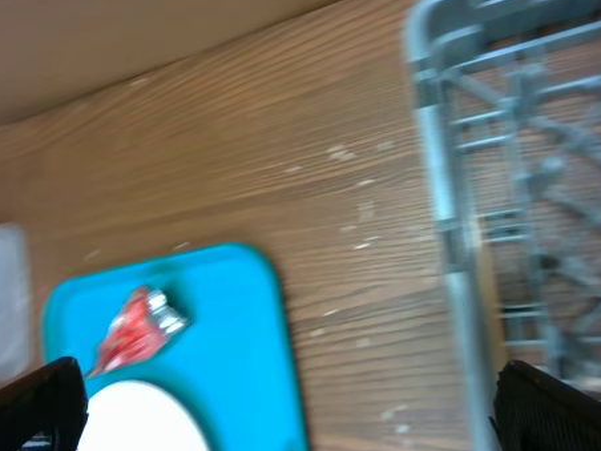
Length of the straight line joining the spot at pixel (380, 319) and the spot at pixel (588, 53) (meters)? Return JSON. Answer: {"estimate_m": 0.239}
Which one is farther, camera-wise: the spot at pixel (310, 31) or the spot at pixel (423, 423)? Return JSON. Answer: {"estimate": "spot at pixel (310, 31)"}
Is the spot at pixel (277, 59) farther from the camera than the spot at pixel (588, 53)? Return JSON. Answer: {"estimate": true}
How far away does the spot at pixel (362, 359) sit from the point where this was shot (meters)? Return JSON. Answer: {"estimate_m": 0.352}
